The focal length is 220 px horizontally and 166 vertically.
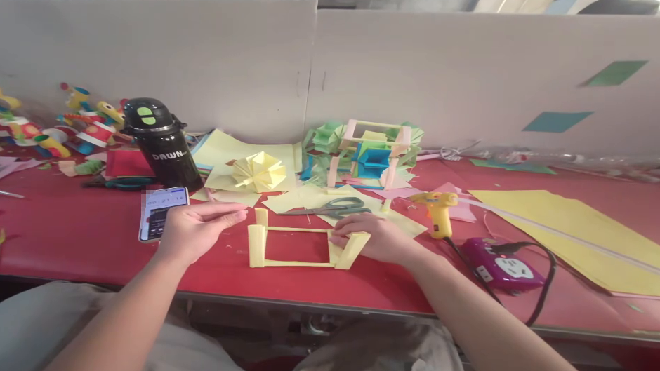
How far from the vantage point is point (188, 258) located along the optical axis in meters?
0.216

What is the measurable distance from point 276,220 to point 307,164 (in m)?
0.264

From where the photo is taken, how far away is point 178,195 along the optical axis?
0.372 m

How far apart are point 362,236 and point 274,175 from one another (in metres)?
0.267

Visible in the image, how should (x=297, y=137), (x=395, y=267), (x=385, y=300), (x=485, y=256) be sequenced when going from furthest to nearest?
(x=297, y=137)
(x=485, y=256)
(x=395, y=267)
(x=385, y=300)

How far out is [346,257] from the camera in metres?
0.304

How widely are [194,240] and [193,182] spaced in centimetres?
28.4

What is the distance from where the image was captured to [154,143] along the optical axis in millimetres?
361

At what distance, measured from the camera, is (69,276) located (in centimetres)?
23.4

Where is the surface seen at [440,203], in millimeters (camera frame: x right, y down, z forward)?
(181, 45, 420)

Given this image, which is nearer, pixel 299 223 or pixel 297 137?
pixel 299 223

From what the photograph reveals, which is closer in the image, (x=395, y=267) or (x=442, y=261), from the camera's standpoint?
(x=442, y=261)

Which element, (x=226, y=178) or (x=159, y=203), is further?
(x=226, y=178)

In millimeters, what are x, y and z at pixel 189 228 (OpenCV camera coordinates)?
(-166, 66, 226)

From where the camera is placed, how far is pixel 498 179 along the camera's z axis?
71.6cm

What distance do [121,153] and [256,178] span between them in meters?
0.341

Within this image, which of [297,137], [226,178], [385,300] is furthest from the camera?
[297,137]

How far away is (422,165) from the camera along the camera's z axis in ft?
2.398

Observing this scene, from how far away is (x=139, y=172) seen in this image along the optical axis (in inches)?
18.37

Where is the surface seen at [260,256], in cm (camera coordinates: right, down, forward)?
(-9.9, 13.4, 28.6)

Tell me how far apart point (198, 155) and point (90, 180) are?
0.263m

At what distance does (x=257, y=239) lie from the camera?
0.899 ft

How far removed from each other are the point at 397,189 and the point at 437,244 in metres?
0.199
